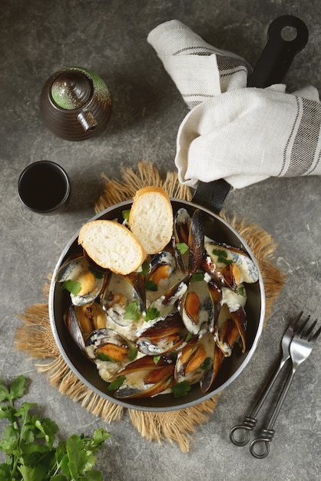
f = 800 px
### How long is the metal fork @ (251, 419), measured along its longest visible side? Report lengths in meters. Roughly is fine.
0.16 m

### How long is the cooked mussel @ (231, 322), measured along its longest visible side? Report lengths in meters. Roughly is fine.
0.07 m

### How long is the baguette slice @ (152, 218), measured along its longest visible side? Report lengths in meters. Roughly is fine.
0.07 m

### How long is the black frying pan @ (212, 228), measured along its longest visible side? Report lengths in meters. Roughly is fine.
0.43 m

